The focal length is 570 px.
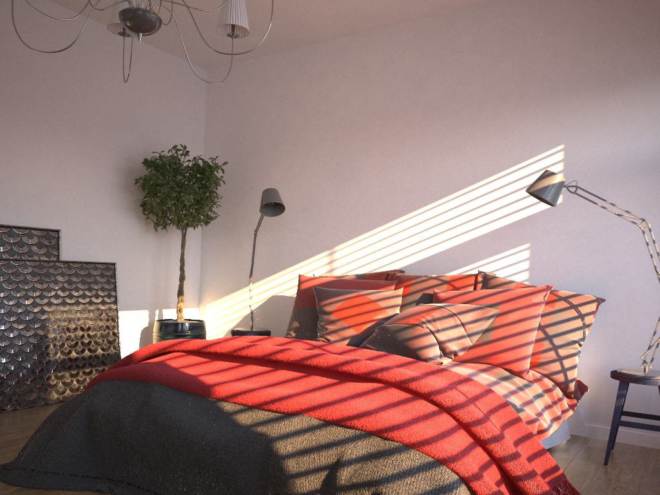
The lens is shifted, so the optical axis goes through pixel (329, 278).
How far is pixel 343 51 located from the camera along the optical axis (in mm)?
4648

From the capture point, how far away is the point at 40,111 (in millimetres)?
4145

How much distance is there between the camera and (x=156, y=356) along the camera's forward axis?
2.98 metres

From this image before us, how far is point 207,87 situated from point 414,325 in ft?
11.7

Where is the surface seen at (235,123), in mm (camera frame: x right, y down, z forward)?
(-874, -1440, 5285)

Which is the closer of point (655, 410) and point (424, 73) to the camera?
point (655, 410)

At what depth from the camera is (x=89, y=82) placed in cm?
447

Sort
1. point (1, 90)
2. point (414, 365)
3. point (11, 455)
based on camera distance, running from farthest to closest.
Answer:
point (1, 90), point (11, 455), point (414, 365)

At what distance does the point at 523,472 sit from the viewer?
1869 millimetres

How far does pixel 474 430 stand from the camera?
1956 mm

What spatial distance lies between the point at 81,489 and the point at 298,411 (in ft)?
3.65

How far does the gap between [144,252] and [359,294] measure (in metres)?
2.18

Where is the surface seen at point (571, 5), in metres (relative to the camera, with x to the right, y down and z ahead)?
(1.56, -1.77, 3.70)

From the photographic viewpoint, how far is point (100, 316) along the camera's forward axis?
14.3ft

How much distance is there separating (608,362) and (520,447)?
5.77ft

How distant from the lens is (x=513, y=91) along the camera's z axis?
3.89 metres

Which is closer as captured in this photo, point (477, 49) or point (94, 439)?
point (94, 439)

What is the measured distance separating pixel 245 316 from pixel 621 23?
3608 millimetres

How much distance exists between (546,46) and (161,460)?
11.3 ft

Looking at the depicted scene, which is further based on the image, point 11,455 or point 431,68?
point 431,68

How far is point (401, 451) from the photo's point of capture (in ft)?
6.04

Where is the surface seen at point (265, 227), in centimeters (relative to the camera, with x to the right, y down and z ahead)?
(-57, -46, 507)

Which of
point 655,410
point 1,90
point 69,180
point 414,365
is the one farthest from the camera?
point 69,180
